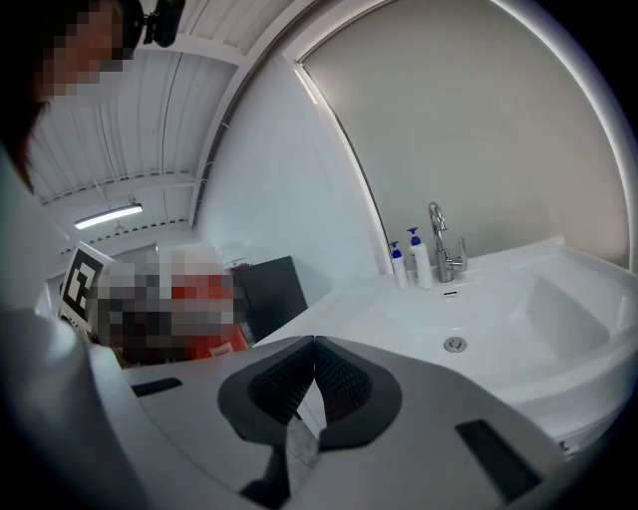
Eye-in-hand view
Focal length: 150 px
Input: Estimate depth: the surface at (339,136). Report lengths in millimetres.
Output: About 678 mm.
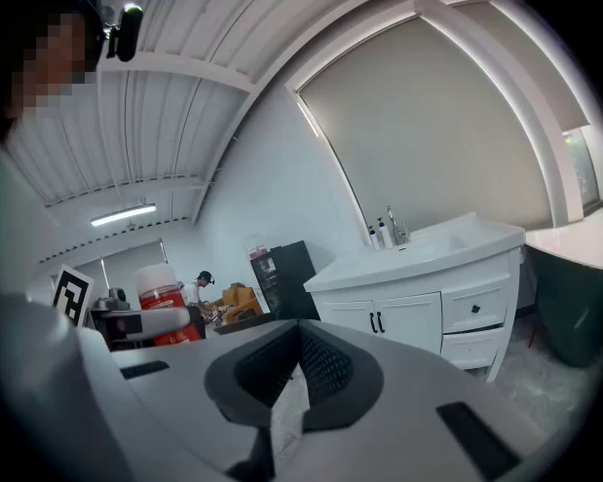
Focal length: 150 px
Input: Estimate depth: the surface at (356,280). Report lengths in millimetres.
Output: About 634 mm.
